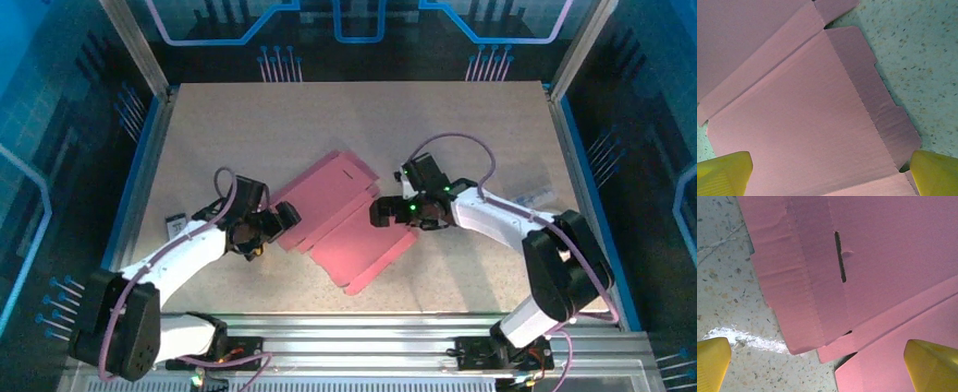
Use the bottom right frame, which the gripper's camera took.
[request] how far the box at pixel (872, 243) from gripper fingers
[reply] 100 mm.
